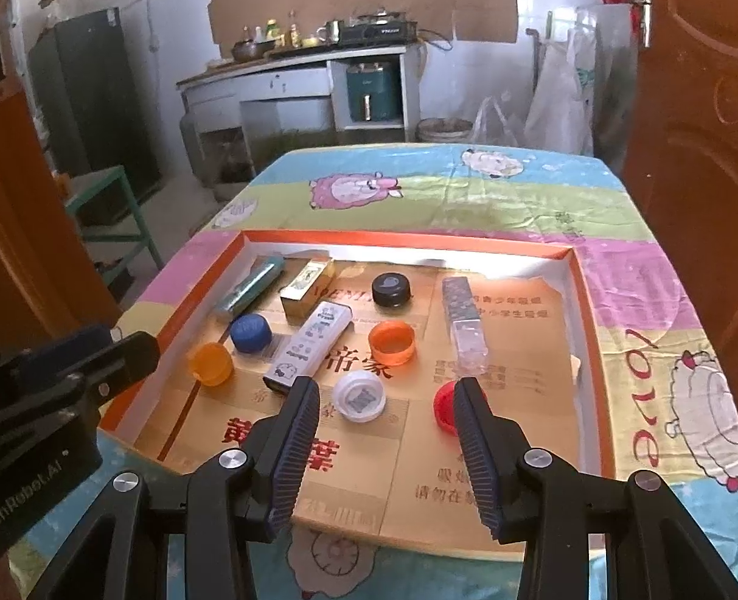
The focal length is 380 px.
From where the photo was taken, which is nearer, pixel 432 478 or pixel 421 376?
pixel 432 478

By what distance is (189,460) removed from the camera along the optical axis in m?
0.205

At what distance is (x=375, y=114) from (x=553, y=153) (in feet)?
4.225

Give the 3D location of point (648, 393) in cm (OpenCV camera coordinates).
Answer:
(18.7, 6.5, 19.6)

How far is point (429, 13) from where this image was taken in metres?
1.509

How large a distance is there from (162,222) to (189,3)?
1.481 meters

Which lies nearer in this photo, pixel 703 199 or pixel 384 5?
pixel 703 199

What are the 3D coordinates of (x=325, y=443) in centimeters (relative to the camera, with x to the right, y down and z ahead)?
(-2.6, 8.4, 20.8)

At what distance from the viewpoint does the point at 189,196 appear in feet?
7.241

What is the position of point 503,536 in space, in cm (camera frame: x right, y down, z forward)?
(2.7, 5.0, 6.4)

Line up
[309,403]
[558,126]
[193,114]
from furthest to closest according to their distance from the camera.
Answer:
[193,114]
[558,126]
[309,403]

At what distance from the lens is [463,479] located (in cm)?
18.1

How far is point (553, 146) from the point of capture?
3.863ft

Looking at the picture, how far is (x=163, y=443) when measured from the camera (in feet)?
0.705

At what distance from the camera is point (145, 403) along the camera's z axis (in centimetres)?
23.2

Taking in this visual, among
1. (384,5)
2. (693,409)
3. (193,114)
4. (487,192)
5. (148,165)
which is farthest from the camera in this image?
(148,165)

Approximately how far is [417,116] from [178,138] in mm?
1789

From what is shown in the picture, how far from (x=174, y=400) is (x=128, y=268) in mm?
1780

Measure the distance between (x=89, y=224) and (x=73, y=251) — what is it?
250.4 cm

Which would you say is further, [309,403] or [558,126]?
[558,126]

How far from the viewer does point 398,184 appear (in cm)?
45.7

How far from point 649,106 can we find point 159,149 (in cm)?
297.5

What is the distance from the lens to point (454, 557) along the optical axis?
14.8cm
